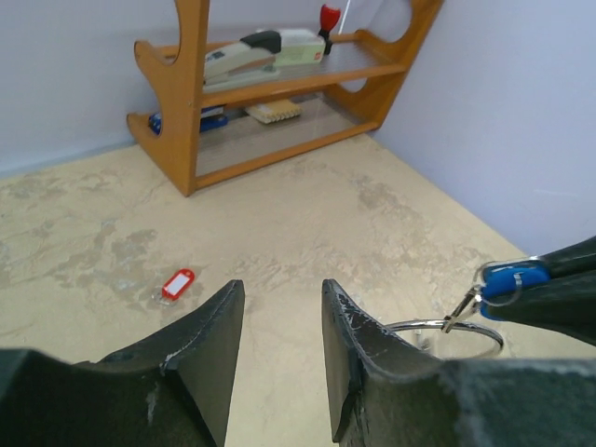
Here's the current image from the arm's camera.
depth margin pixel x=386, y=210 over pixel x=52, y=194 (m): 0.14
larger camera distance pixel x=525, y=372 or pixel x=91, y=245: pixel x=91, y=245
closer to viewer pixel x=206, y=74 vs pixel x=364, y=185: pixel x=206, y=74
